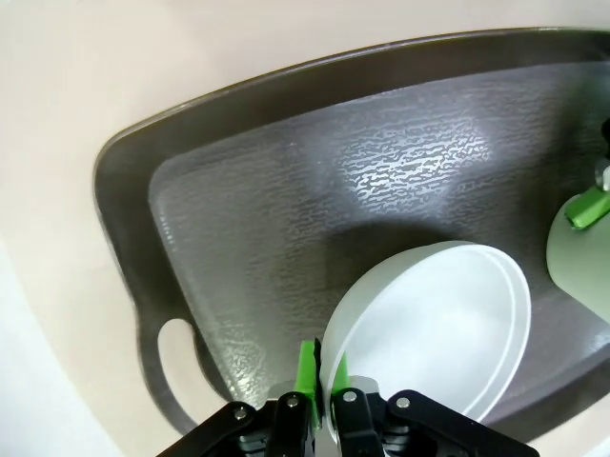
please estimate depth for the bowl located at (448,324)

162 millimeters.

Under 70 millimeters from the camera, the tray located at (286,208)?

Nope.

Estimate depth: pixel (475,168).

167 millimeters.

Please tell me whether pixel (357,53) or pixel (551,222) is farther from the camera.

Pixel (551,222).

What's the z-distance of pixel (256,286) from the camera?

176 millimeters.

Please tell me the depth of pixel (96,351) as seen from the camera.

181 millimeters.

